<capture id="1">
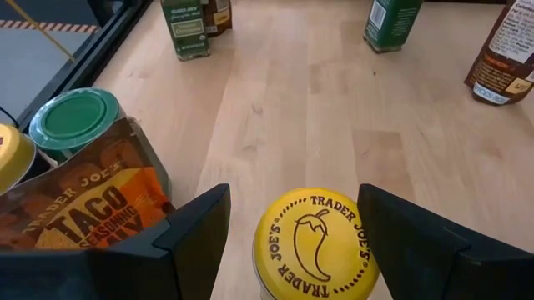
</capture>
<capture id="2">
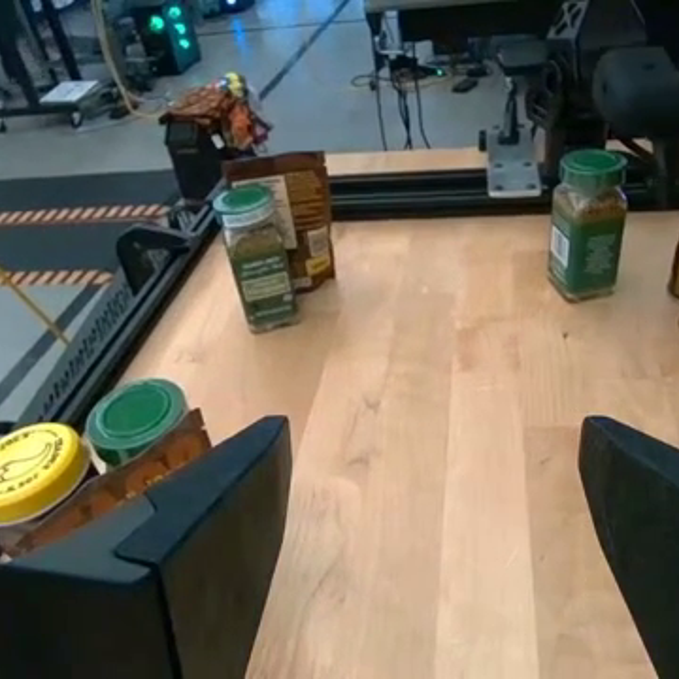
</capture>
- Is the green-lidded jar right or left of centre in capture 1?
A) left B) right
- A
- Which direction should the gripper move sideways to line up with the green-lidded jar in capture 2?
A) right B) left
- A
